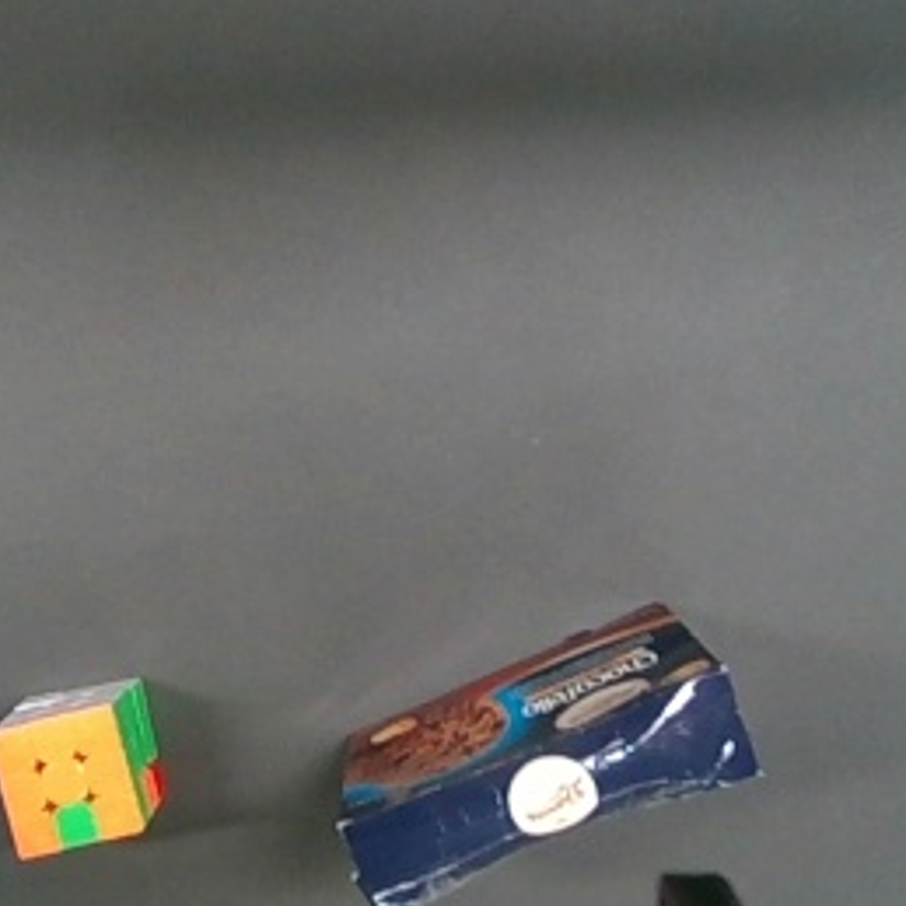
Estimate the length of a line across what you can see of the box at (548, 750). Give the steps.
Actual span ~ 15.3 cm
Opposite edges: (342, 832), (729, 680)
Span in pixels = sqrt((729 - 342)**2 + (832 - 680)**2) = 416 px
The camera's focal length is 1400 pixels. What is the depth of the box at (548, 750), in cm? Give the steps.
Depth = focal length * actual span / span in pixels = 1400 * 15.3 / 416 = 51.5 cm
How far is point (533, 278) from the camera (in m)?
0.613
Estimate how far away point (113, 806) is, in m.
0.560
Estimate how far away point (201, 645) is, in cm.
62.3
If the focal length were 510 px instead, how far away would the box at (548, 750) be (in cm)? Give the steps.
Depth = focal length * actual span / span in pixels = 510 * 15.3 / 416 = 18.8 cm
